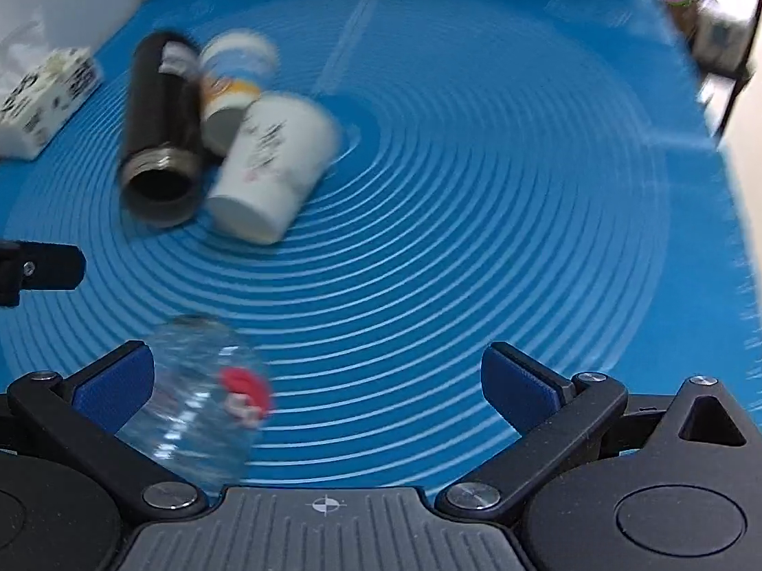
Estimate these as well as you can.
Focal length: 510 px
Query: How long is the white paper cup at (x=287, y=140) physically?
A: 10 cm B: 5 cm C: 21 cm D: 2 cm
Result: A
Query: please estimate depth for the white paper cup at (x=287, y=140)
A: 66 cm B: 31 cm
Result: B
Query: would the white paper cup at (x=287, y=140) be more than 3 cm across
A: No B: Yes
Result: B
